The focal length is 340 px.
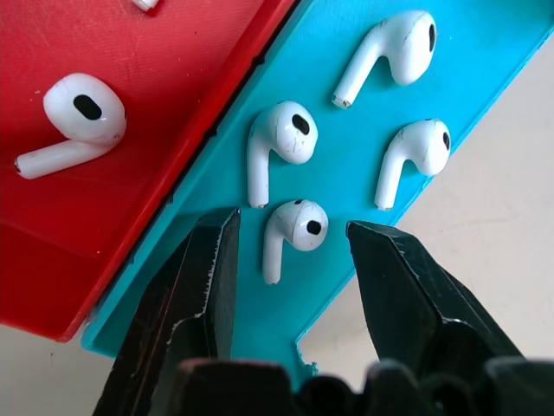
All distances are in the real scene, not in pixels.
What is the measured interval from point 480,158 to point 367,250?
0.191 feet

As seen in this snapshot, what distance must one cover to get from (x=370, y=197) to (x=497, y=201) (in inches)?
2.15

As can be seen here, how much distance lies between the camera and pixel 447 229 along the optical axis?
0.413ft

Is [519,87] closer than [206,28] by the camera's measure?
No

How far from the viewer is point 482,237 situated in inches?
5.15

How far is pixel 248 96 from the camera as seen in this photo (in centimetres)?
6.6

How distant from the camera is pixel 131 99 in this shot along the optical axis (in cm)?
8.7

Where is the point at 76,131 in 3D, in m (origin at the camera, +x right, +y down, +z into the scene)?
(-0.045, -0.017, 0.077)

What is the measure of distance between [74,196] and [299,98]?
0.067 meters

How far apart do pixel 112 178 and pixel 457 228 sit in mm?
119

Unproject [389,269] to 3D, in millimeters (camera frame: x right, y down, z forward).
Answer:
(27, 15, 80)

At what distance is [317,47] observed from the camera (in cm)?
9.1

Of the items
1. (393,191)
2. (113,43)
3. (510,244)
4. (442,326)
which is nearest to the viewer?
(442,326)

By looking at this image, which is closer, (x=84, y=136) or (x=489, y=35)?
(x=84, y=136)

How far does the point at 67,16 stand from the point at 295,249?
0.086m

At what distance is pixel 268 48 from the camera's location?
6.5 cm

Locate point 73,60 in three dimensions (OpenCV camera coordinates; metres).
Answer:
(-0.048, -0.035, 0.081)

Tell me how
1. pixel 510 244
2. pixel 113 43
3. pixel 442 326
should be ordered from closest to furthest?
1. pixel 442 326
2. pixel 113 43
3. pixel 510 244

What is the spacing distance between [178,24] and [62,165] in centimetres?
4.5

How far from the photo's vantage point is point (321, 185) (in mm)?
106

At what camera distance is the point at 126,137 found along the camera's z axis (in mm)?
89

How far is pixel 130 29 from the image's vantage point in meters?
0.081

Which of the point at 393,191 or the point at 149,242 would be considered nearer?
the point at 149,242
